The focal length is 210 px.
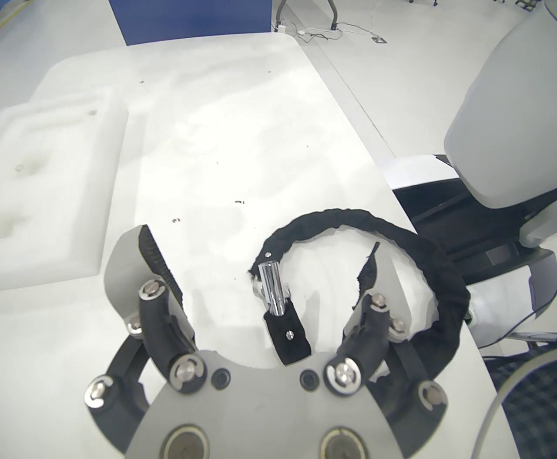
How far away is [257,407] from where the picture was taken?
53 millimetres

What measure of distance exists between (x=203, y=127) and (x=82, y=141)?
16.9 cm

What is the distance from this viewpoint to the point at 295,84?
1.317ft

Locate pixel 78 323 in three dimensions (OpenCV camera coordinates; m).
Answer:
(-0.187, 0.090, 0.196)

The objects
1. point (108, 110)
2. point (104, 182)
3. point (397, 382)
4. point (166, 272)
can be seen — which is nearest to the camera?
point (397, 382)

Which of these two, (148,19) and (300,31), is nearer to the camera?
(148,19)

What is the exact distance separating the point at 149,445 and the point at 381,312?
3.31 inches

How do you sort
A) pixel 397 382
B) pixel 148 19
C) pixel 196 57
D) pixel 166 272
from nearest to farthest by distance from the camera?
1. pixel 397 382
2. pixel 166 272
3. pixel 196 57
4. pixel 148 19

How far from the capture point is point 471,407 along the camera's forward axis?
170mm

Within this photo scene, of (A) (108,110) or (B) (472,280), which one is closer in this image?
(A) (108,110)

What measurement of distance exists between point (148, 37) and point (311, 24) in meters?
2.325

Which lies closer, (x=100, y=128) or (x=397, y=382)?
(x=397, y=382)

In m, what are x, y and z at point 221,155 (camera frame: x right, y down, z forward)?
(-0.066, -0.115, 0.306)

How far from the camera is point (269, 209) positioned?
0.264 m

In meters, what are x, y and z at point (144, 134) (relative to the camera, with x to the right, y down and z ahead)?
(-0.196, -0.158, 0.325)

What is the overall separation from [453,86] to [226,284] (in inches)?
98.87

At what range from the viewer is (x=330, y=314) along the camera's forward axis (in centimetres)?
20.7

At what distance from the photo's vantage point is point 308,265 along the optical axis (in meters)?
0.230

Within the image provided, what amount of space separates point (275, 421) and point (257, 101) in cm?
43.1

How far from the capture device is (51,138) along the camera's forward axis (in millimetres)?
276

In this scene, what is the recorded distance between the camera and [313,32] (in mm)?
1920

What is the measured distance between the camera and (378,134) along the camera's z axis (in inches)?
50.85

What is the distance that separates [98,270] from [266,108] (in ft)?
1.143
